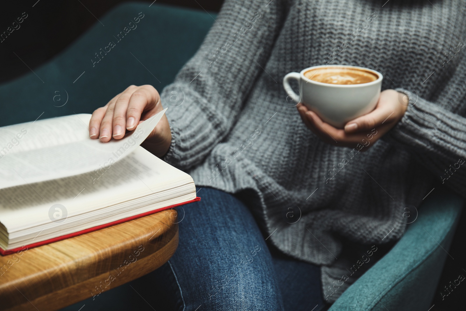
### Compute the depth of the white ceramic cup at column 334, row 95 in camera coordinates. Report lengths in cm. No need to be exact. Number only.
54

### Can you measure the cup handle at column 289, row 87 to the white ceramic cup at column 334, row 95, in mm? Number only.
93

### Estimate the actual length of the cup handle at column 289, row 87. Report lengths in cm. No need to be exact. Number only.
4

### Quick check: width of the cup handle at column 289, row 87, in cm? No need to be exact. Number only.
2

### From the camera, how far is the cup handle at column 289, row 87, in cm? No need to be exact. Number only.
62

